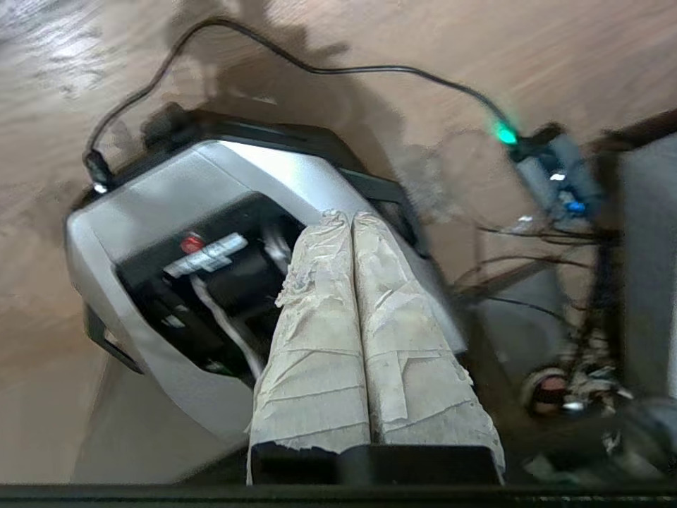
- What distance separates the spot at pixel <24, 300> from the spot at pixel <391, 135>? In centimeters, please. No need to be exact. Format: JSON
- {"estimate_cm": 89}
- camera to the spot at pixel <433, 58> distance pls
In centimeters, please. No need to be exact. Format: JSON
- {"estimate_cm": 77}
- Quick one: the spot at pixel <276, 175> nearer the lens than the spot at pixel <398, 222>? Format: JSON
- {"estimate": true}
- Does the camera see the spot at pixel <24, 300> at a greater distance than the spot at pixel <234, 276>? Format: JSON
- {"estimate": true}
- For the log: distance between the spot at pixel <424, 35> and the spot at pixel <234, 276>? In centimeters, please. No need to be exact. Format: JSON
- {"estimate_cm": 50}
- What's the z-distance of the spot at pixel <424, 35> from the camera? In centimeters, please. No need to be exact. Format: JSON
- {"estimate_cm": 74}
